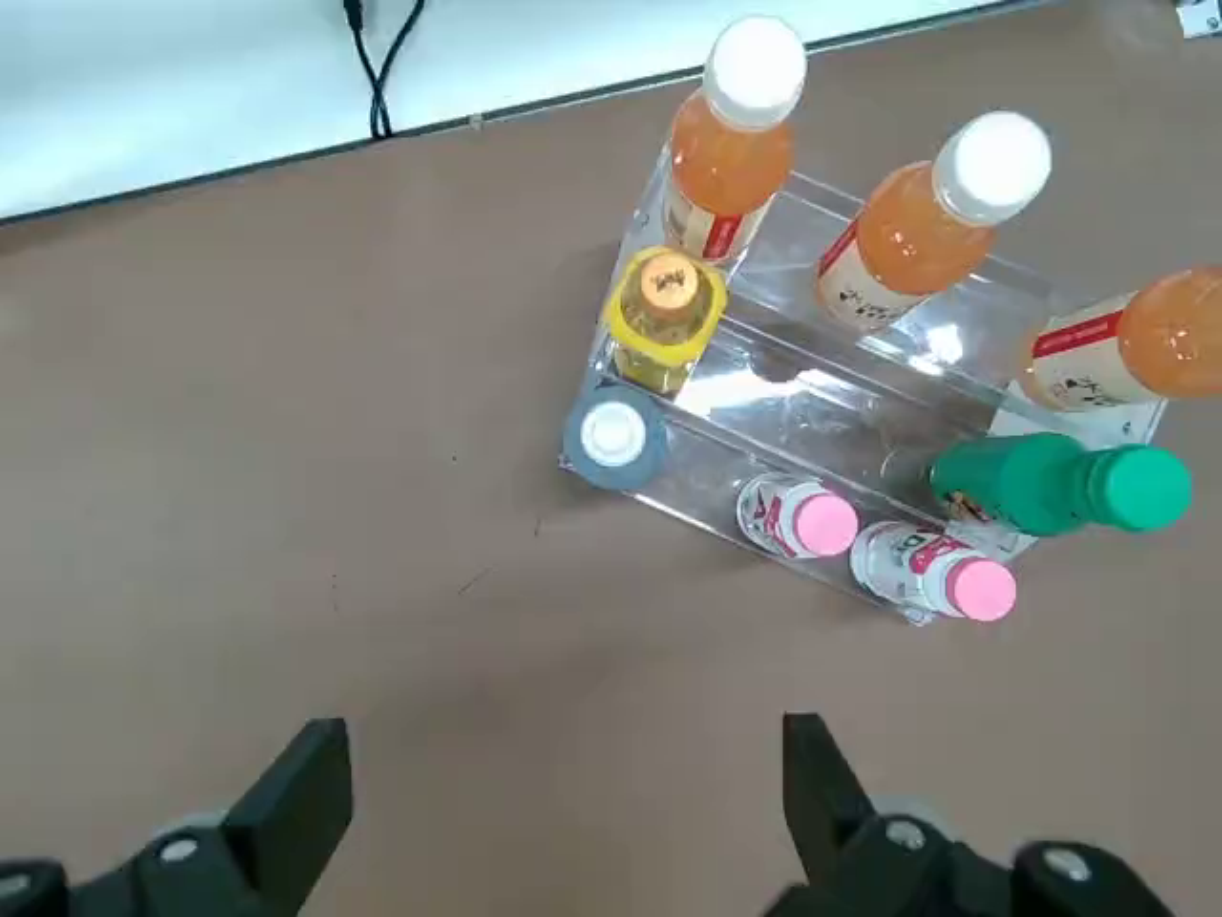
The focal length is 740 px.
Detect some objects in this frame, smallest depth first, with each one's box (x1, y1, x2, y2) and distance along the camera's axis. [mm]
orange bottle: [815, 111, 1050, 332]; 326 mm
orange bottle: [664, 17, 806, 262]; 327 mm
orange bottle: [1020, 266, 1222, 411]; 354 mm
yellow bottle: [603, 246, 727, 395]; 365 mm
green bottle: [930, 432, 1191, 537]; 437 mm
blue bottle: [563, 384, 666, 491]; 455 mm
pink-capped bottle: [737, 472, 859, 560]; 493 mm
pink-capped bottle: [850, 522, 1016, 623]; 504 mm
clear plastic tray: [613, 155, 1165, 562]; 587 mm

